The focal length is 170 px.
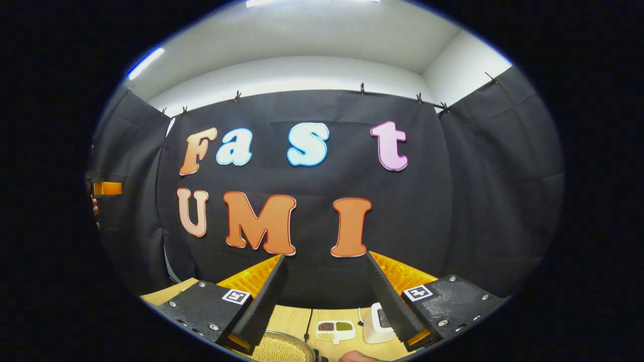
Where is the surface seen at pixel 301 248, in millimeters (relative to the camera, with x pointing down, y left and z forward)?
(231, 69, 477)

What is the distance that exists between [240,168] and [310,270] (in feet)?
1.58

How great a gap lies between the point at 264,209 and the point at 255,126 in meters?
0.38

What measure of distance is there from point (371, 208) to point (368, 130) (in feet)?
0.99

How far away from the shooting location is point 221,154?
0.56 meters

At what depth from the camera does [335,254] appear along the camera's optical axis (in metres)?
0.47

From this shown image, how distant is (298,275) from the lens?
1.558 ft

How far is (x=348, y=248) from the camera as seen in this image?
1.522ft

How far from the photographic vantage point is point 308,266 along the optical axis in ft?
1.55

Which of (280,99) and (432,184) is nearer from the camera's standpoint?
(432,184)

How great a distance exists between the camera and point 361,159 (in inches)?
19.54

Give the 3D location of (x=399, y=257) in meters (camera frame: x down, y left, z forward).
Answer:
(0.277, -0.259, 0.447)

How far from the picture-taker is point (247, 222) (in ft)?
1.62

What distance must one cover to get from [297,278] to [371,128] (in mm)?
655

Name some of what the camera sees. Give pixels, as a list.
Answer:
- pot [282,348]

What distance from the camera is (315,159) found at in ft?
1.70
